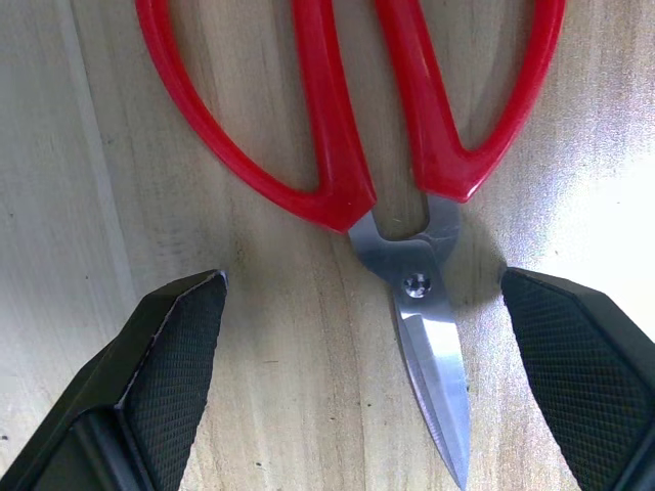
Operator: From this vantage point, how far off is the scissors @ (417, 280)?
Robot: I'd say 101 mm.
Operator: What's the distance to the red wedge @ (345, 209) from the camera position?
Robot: I can't spot any red wedge.
